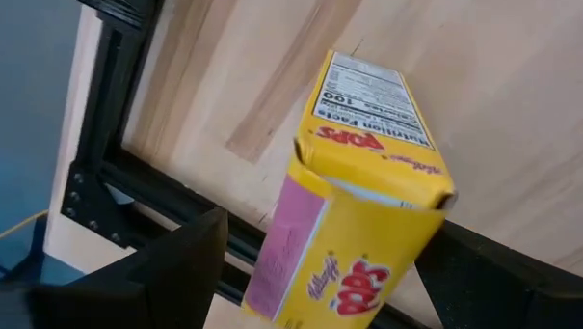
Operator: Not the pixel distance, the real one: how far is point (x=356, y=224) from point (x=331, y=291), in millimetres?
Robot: 24mm
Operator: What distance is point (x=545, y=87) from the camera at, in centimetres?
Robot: 16.0cm
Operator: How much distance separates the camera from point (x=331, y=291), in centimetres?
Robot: 8.4cm
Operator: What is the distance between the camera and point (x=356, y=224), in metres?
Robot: 0.072m
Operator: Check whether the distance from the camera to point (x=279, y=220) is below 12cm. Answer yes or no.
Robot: yes
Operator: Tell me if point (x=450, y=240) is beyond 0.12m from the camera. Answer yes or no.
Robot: no
